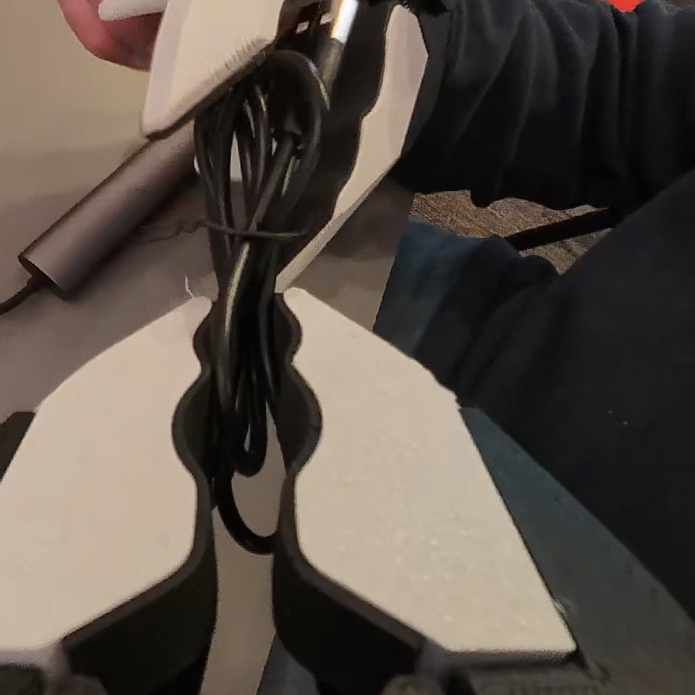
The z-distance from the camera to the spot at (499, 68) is 350 millimeters.
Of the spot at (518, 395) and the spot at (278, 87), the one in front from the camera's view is the spot at (278, 87).
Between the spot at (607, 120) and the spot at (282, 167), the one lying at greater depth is the spot at (607, 120).
